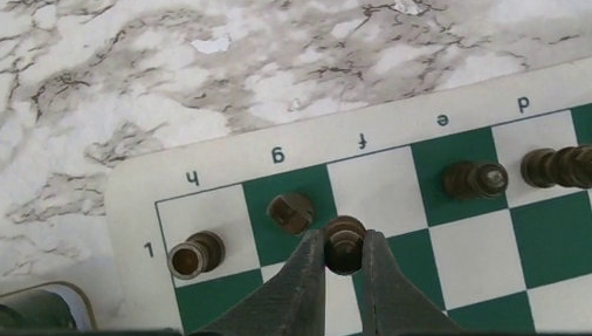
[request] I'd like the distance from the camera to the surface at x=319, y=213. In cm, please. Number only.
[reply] 21.9
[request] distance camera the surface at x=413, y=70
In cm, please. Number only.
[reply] 22.0
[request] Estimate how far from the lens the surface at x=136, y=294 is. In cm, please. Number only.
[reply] 22.5
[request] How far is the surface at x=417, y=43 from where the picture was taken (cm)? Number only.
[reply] 22.0
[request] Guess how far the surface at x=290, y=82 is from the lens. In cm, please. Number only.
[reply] 22.4
